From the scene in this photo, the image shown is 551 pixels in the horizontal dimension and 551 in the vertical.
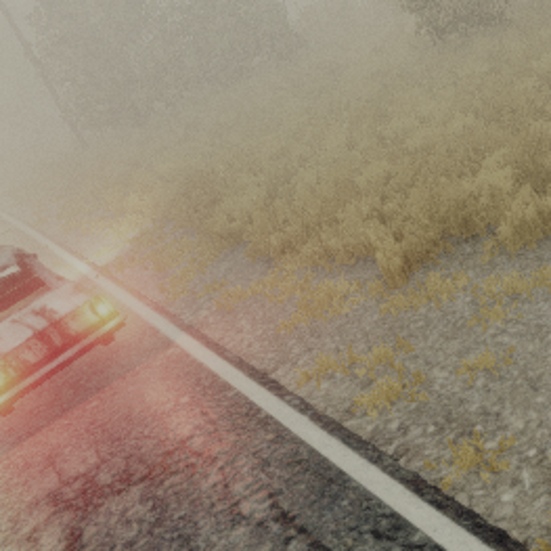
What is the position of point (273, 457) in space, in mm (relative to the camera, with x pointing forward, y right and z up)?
(5116, -19, -1409)

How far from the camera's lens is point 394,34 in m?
21.5

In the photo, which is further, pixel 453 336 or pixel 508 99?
pixel 508 99

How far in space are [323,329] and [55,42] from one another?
26070 millimetres

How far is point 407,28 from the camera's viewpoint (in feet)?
68.7

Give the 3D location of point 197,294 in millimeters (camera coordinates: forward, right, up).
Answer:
(10023, -1018, -346)

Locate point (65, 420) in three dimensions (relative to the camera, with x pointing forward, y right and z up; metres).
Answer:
(7.60, -2.18, -1.60)

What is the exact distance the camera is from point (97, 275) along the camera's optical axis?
42.2ft

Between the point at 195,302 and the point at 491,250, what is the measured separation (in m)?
4.37

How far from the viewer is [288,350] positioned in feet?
23.1

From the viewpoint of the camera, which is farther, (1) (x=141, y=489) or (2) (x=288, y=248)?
(2) (x=288, y=248)

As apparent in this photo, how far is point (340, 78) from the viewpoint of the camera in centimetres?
1944

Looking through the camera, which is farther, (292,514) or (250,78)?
(250,78)

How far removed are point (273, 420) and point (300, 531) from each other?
1.55 metres

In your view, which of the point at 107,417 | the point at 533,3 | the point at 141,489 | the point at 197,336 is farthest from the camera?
the point at 533,3

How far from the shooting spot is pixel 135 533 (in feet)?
16.5

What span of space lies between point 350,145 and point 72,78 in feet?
65.8

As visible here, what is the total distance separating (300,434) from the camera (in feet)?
17.2

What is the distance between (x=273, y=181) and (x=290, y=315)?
17.1 feet

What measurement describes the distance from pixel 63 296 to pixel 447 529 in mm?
5742

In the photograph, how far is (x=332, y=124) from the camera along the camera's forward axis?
1389 cm

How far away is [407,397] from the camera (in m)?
5.26

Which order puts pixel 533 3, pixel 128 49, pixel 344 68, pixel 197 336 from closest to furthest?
pixel 197 336 → pixel 533 3 → pixel 344 68 → pixel 128 49
